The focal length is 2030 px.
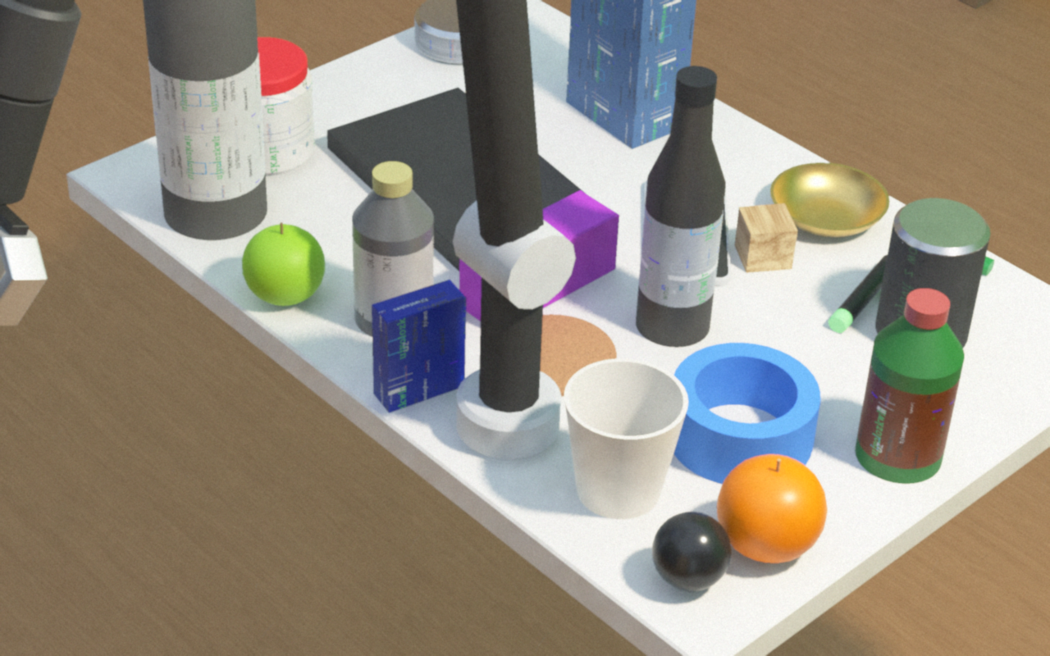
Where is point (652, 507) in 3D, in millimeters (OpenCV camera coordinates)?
(91, 129, 1454)

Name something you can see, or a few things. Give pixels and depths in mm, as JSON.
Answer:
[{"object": "box", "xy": [418, 345], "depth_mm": 1505}, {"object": "bottle", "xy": [390, 242], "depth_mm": 1538}]

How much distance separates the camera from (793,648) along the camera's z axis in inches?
86.98

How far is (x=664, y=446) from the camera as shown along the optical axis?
1.40 metres

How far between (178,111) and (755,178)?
0.51m

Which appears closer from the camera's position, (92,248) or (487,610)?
(487,610)

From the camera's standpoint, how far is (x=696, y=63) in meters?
3.17

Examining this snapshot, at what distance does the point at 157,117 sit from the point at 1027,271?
1494 millimetres

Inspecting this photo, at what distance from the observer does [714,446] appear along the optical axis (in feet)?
4.79

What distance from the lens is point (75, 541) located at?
230.4 centimetres

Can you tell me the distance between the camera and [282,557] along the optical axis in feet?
7.53

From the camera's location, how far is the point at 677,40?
5.847 ft

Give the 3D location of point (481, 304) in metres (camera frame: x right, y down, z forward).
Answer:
(-0.031, -0.017, 1.439)

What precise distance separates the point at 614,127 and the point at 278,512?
2.454 feet

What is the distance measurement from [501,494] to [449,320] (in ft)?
0.46

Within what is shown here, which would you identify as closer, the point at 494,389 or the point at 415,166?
the point at 494,389

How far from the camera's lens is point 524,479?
4.847ft

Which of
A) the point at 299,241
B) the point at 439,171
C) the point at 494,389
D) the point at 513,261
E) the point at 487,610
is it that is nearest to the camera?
the point at 513,261
